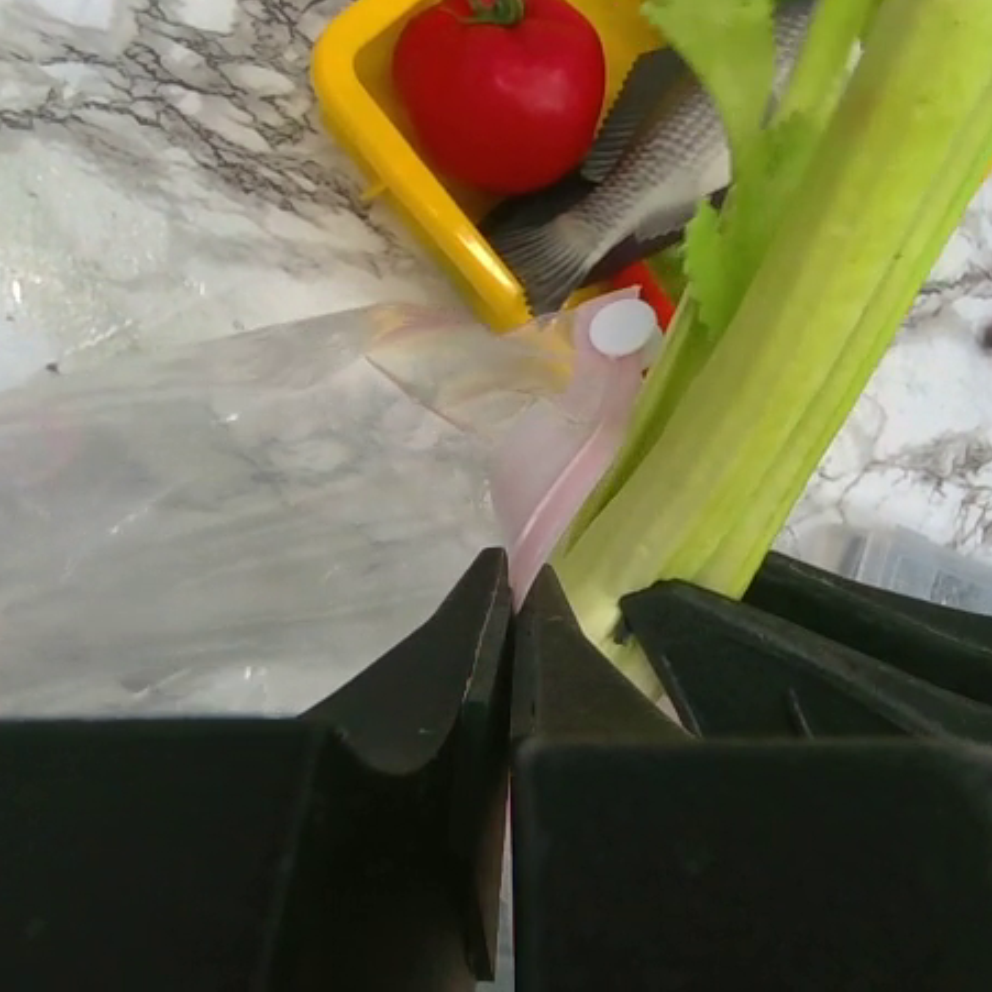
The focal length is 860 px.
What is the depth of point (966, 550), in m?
0.574
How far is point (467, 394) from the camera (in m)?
0.382
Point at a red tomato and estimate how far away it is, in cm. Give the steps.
Pixel: (502, 100)
Edges: (411, 121), (601, 44)
Span in the image = sqrt((601 - 411)**2 + (121 - 44)**2) = 205 px
Real span ~ 7.5 cm
Depth = focal length * real span / span in the image = 860 * 7.5 / 205 = 31.5 cm
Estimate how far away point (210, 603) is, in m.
0.337
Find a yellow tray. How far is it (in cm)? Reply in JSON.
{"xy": [399, 172], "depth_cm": 29.5}
